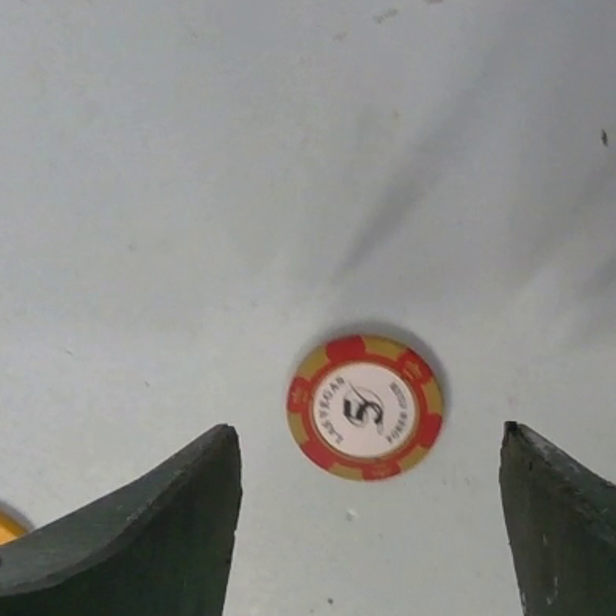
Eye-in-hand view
1. What does the chip at (363, 396) measure across, in m? Digits only.
0.040
2. I'd like the distance from the camera to the chip at (363, 396). (in m) Digits only.
0.175
